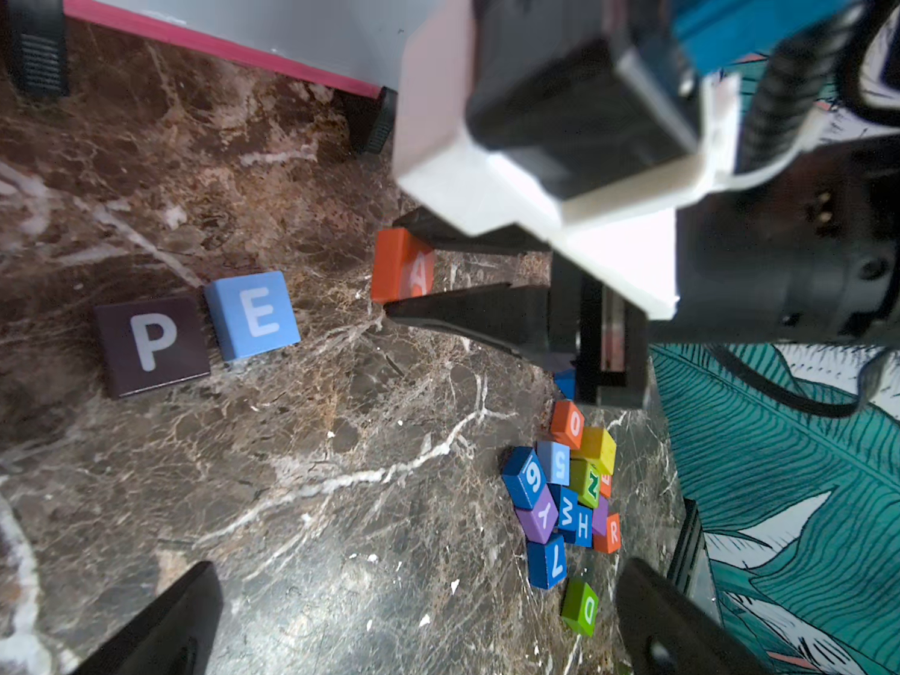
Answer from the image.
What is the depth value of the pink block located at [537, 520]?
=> 11.6 in
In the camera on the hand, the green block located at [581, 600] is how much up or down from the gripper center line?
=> 8.9 in down
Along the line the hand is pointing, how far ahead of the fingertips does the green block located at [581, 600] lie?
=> 5.6 in
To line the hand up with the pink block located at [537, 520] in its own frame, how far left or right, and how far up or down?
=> 3.5 in right and 5.8 in down
